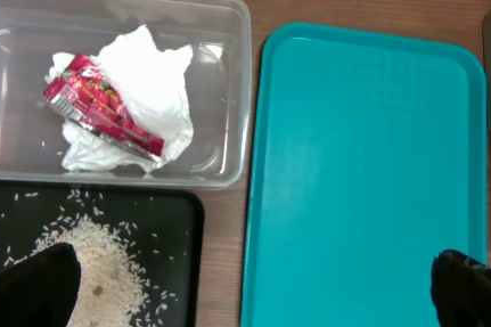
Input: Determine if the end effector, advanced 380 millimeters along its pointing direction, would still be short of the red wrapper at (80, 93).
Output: no
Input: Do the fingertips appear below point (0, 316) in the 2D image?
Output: No.
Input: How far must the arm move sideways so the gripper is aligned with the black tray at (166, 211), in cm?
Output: 10.3 centimeters to the left.
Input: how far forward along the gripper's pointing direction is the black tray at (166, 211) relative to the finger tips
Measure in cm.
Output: 26.9 centimeters more.
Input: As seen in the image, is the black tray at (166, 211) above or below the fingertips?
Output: The black tray at (166, 211) appears above the fingertips in the image.
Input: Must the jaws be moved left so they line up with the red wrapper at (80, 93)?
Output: yes
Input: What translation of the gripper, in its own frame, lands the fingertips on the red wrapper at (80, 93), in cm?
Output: You'd move 18.2 centimeters to the left, 5.8 centimeters down and 28.6 centimeters forward.
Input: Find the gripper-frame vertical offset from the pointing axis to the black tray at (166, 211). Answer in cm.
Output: The gripper's vertical error to the black tray at (166, 211), expressed in its own frame, is 19.4 centimeters down.
